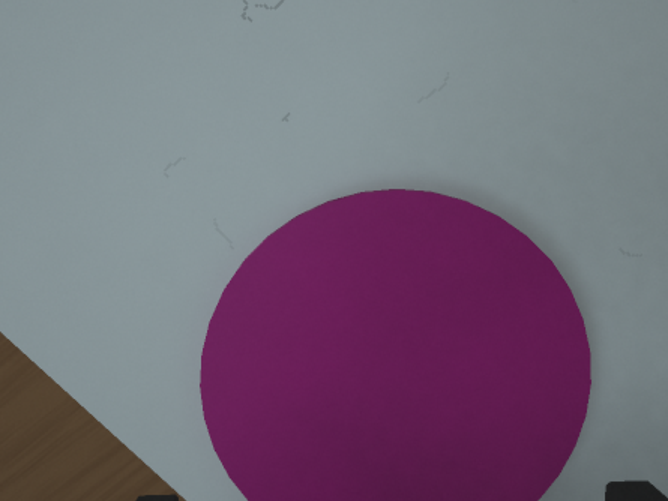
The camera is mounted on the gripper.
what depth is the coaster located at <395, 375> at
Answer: approx. 18.5 centimetres
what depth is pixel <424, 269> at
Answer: approx. 18.0 centimetres
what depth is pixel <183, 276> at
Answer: approx. 18.3 centimetres
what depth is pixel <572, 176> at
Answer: approx. 18.0 centimetres
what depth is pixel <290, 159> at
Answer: approx. 17.8 centimetres
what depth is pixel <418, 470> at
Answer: approx. 19.0 centimetres
